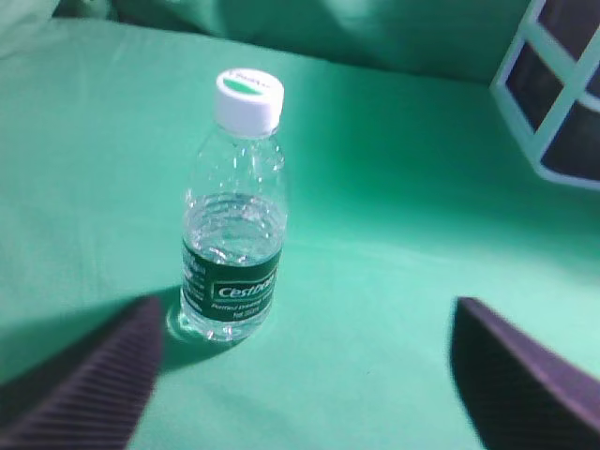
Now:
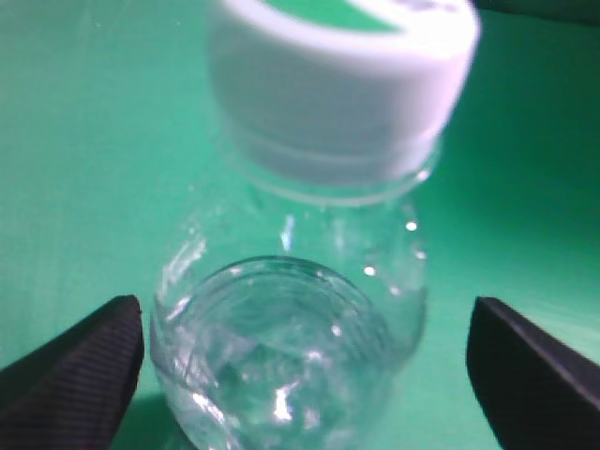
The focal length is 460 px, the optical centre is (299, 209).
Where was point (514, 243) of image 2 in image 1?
[381, 213]
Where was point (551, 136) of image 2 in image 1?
[412, 152]
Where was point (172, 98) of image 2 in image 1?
[157, 127]
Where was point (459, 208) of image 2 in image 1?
[349, 194]
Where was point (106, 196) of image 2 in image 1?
[120, 187]
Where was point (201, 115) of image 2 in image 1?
[178, 138]
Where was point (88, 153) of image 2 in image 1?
[103, 161]
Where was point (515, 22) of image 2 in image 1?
[397, 77]
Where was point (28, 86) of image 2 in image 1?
[53, 118]
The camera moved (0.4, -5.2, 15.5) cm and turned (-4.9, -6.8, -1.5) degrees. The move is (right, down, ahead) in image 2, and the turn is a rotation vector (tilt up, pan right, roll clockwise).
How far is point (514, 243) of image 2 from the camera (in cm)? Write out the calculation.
Same point in image 1: (381, 213)
Lens distortion: small
With the camera's turn undone = (381, 213) rotated by (4.9, 6.8, 1.5) degrees = (440, 176)
Parallax in x = 440 − 514 = -74 px
Pixels from centre = 440 − 299 = 141 px
Depth = (focal length × move right − pixels from centre × move ahead) / parallax = (460 × 0.4 − 141 × 15.5) / (-74) = (184 − 2185.5) / (-74) = -2001.5 / (-74) = 27.0 cm
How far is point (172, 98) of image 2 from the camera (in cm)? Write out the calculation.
Same point in image 1: (157, 127)
Lens distortion: small
With the camera's turn undone = (157, 127) rotated by (4.9, 6.8, 1.5) degrees = (216, 86)
Parallax in x = 216 − 172 = 44 px
Pixels from centre = 216 − 299 = -83 px
Depth = (focal length × move right − pixels from centre × move ahead) / parallax = (460 × 0.4 − (-83) × 15.5) / 44 = (184 − (-1286.5)) / 44 = 1470.5 / 44 = 33.4 cm
